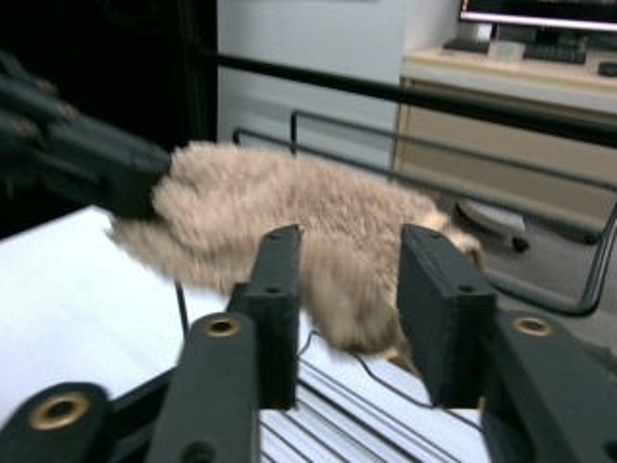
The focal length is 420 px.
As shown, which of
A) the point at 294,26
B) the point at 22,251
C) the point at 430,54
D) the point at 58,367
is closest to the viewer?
the point at 58,367

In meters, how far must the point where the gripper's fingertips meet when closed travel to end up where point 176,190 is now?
0.087

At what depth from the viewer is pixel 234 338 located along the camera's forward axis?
63 millimetres

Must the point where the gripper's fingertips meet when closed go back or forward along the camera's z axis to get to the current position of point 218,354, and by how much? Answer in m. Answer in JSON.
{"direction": "back", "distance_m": 0.052}

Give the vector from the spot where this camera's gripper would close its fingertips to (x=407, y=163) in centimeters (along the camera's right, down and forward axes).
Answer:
(35.2, -25.6, 140.8)

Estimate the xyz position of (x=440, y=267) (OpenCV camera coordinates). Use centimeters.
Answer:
(2.6, 0.7, 8.1)

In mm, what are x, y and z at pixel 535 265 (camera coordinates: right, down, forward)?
(894, 133, 1634)

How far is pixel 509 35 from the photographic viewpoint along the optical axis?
1565mm

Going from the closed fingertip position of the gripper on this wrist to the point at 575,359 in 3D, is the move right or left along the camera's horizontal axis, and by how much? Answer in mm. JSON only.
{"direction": "right", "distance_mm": 27}

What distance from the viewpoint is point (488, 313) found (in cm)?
7.1

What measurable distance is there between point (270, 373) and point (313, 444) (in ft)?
1.049

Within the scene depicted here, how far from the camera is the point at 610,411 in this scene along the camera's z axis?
48mm

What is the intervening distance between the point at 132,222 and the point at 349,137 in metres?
1.476

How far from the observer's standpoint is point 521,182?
1.298 metres

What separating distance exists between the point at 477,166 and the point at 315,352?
1.129 m

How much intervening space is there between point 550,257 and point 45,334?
176.2 cm

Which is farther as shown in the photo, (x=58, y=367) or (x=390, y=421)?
(x=58, y=367)

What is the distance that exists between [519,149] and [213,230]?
1.314 m

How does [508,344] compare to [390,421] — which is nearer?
[508,344]

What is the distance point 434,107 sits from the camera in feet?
3.344

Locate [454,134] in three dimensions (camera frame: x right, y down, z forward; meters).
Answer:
(0.480, -0.321, 1.370)

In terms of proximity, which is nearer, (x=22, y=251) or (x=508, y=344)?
(x=508, y=344)

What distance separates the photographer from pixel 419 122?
142.5cm

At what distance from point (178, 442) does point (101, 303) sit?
0.514 meters

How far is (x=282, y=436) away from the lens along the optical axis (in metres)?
0.361

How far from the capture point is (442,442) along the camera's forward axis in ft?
1.172

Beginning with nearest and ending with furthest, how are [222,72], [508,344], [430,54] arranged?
[508,344] < [430,54] < [222,72]
